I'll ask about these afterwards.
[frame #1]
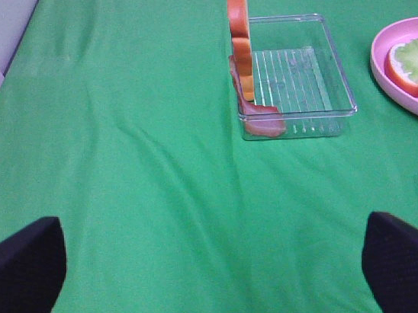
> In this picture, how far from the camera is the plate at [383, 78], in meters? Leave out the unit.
0.479
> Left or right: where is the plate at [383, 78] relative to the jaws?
right
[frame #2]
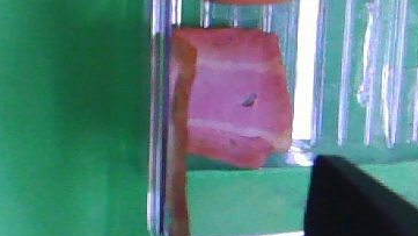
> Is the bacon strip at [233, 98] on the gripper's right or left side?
right
